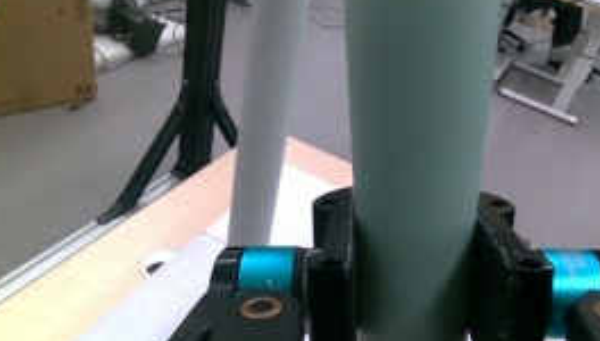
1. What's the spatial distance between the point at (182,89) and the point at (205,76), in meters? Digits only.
0.083
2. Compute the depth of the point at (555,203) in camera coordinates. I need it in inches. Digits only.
80.3
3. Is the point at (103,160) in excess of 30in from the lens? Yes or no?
Yes
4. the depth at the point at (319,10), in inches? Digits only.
141.1
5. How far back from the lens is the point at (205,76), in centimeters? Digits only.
147.4
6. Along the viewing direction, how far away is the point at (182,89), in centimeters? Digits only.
150.2
